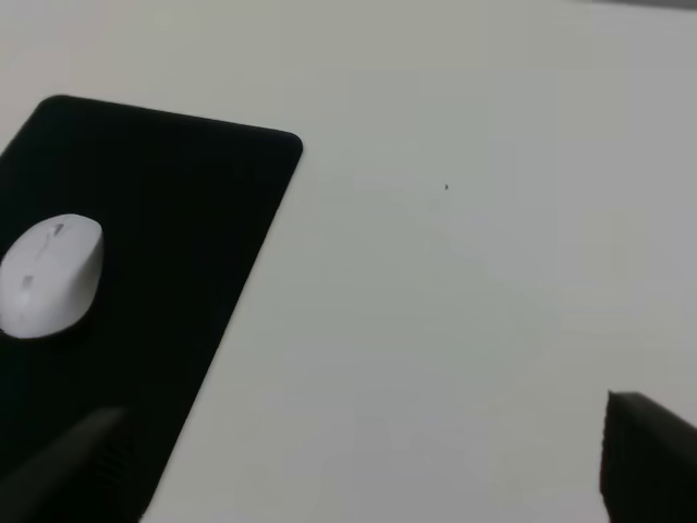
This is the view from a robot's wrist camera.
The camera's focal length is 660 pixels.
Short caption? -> White mouse on a black pad
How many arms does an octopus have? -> An octopus has eight arms.
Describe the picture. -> A white computer mouse rests on a black mouse pad at the left of a mostly bare white table, with dark gripper tips at the lower edges.
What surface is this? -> A plain white tabletop
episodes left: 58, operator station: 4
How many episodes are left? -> 58 episodes
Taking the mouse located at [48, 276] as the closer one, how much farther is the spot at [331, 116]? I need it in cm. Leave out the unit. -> 10.9
